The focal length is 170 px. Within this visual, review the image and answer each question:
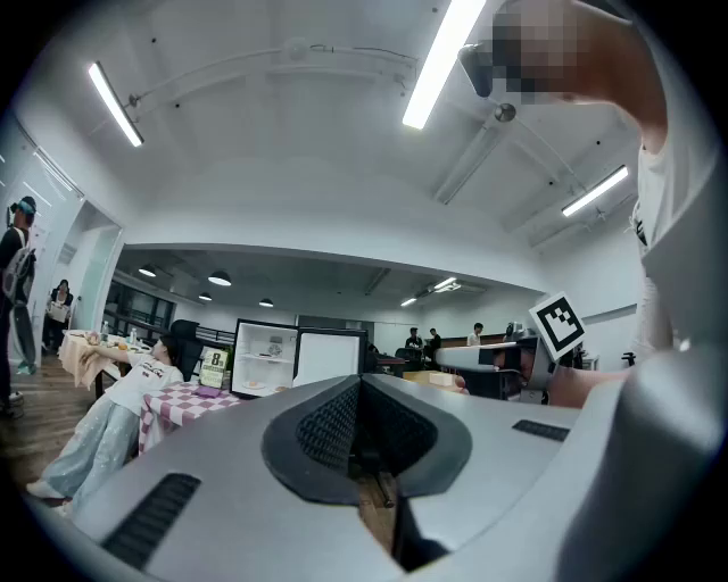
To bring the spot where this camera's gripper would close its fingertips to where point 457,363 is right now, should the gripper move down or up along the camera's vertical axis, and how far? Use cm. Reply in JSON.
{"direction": "down", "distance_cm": 3.6}

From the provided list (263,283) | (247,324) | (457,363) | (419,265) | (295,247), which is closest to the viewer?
(457,363)

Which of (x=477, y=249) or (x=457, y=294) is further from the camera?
(x=457, y=294)

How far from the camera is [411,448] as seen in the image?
0.198ft

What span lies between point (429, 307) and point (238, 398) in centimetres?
520.3

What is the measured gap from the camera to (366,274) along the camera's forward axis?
14.763ft

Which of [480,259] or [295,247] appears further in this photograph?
[480,259]

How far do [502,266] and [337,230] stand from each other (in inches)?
108.39

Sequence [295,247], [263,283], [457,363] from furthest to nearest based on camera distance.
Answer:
[263,283] > [295,247] > [457,363]

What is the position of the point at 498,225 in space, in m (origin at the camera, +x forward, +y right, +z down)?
(2.703, 2.675, -1.303)

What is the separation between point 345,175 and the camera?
229.7cm

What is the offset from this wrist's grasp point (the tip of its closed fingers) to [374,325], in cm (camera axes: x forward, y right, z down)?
(478.1, 38.3, 90.9)

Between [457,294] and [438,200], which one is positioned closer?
[438,200]

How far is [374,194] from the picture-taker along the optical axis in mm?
2303

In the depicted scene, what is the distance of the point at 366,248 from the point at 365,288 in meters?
3.102

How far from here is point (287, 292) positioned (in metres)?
4.932

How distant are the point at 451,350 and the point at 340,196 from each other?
8.134 feet

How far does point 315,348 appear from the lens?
864 millimetres

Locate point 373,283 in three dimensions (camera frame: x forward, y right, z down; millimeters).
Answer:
(4747, 344, -244)

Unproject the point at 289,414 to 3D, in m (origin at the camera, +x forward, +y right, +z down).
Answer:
(0.060, -0.030, 0.051)

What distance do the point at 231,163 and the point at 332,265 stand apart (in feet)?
9.647

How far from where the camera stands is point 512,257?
2.568 metres

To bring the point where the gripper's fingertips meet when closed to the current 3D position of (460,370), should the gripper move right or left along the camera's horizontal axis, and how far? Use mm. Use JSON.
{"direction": "right", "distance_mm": 117}

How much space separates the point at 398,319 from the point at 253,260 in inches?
169.75

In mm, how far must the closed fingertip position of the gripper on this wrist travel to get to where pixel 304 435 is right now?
62

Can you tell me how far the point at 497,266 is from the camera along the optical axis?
2422mm

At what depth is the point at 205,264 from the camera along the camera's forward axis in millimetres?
3919
